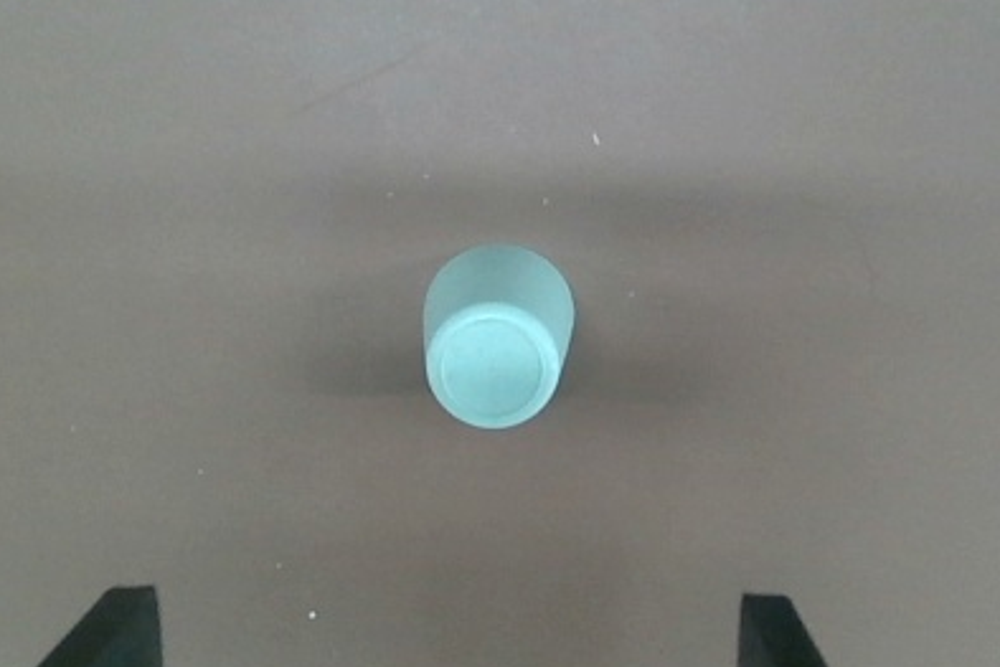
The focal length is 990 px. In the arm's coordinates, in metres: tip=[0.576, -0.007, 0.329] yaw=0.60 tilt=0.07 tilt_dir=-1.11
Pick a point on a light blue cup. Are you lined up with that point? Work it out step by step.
Light blue cup: at (498, 313)
Where the gripper would land: (500, 274)
Offset right in the picture ≈ 0.000 m
Offset up in the picture ≈ -0.009 m
Picture right, in the arm's axes = (cos(yaw), sin(yaw)) = (cos(0.60), sin(0.60)) = (0.825, 0.565)
Picture up, in the arm's axes = (-sin(yaw), cos(yaw)) = (-0.565, 0.825)
Move = offset right × picture right + offset up × picture up = 0.000 × (0.825, 0.565) + (-0.009) × (-0.565, 0.825) = (0.005, -0.007) m
Goal = tip + move = (0.576, -0.007) + (0.005, -0.007) = (0.581, -0.014) m
Distance to move = √(0.005² + (-0.007)²) = 0.009 m
Lined up (within 0.02 m)? 0.009 < 0.02, so yes
